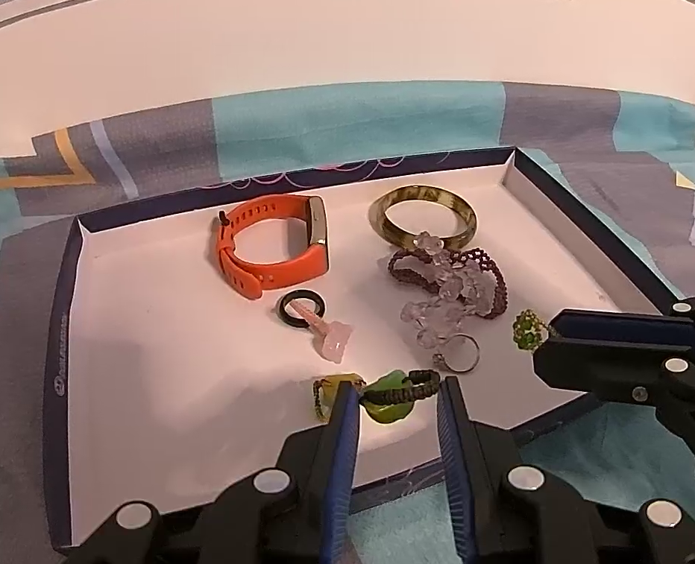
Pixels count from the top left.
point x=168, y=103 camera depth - 31 centimeters
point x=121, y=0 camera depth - 24 centimeters
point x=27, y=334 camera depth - 20 centimeters
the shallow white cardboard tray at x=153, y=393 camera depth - 19 centimeters
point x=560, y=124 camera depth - 41 centimeters
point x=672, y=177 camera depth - 36 centimeters
